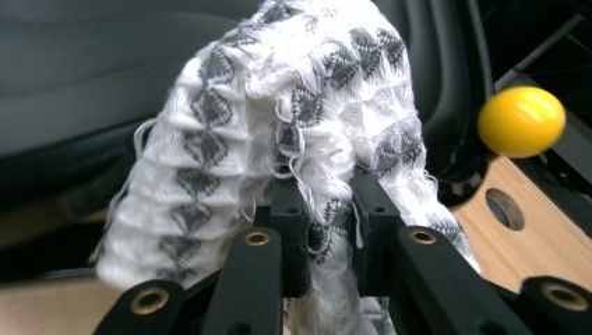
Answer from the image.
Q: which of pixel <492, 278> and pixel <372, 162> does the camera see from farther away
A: That would be pixel <492, 278>.
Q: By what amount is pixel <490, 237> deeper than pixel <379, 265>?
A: Approximately 208 millimetres.
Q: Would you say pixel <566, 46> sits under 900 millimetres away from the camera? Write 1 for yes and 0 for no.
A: 0
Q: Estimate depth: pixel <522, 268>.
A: The camera is 275 millimetres from pixel <522, 268>.
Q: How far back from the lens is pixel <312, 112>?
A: 89 millimetres or so.
